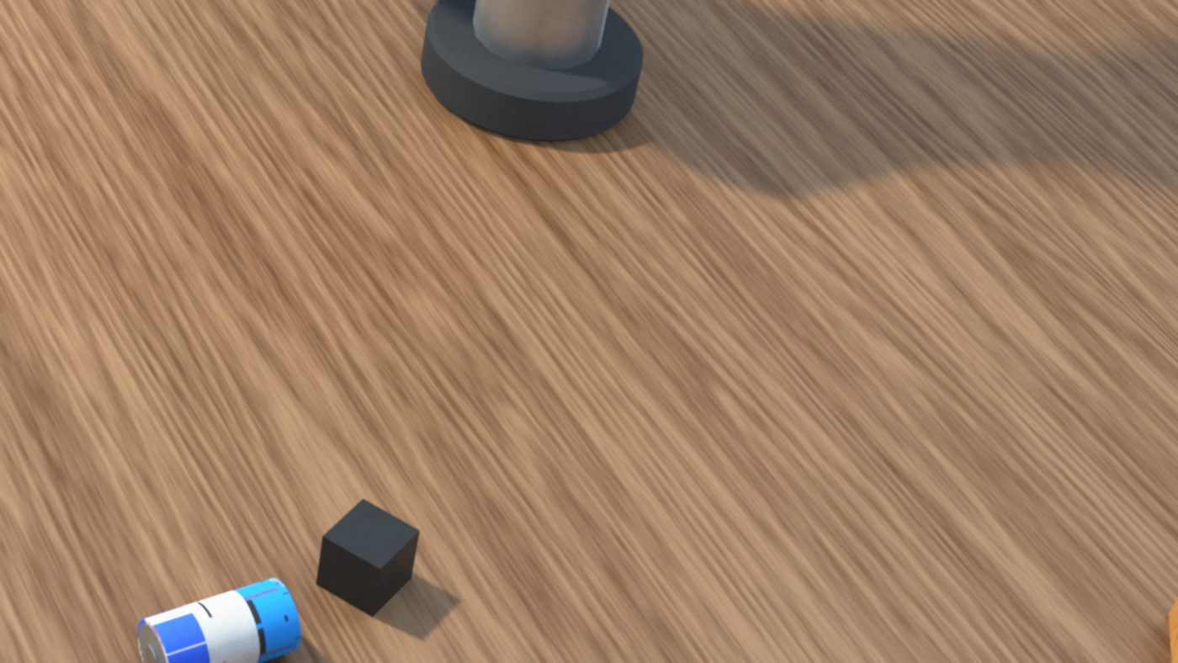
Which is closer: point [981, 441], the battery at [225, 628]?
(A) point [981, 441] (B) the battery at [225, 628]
B
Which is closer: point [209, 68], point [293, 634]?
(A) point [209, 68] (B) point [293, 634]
B
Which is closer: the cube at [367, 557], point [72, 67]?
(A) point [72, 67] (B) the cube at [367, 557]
B
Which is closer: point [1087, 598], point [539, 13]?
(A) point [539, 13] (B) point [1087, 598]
B
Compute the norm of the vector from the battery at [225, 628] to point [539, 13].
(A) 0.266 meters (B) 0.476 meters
B
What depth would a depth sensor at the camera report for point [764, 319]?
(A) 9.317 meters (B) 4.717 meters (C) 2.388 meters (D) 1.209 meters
D
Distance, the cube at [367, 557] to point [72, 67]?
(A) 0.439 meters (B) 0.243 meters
A
